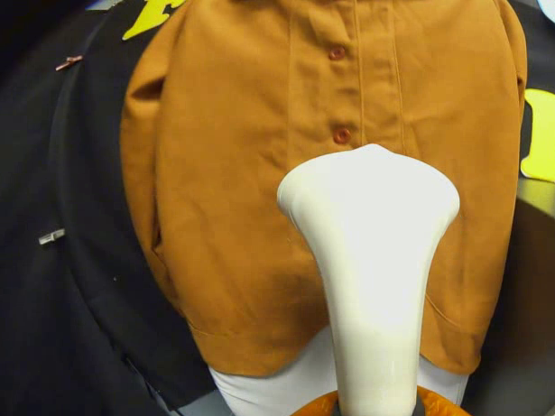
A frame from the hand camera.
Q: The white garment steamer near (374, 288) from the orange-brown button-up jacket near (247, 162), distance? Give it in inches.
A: ~7.6 inches
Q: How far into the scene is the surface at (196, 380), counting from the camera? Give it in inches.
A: ~41.1 inches
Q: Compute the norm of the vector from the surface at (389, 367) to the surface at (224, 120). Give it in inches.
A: ~10.0 inches
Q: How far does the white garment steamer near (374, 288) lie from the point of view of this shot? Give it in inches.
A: ~3.9 inches
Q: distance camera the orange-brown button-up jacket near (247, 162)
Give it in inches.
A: ~10.4 inches
